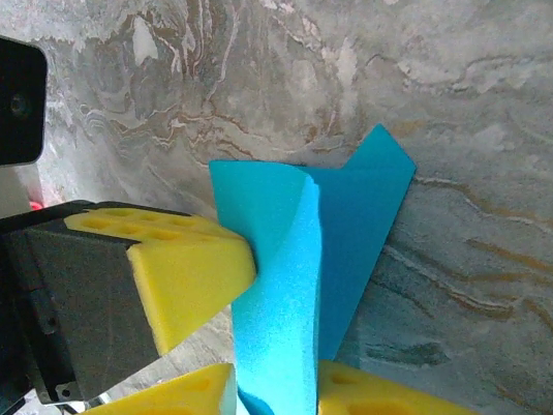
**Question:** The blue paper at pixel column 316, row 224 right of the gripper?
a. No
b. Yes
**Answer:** b.

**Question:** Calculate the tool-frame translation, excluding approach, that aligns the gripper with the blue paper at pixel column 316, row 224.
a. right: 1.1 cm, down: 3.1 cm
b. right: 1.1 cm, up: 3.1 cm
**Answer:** b.

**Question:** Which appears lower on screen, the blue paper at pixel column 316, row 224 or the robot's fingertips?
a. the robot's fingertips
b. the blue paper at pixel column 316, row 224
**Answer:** a.

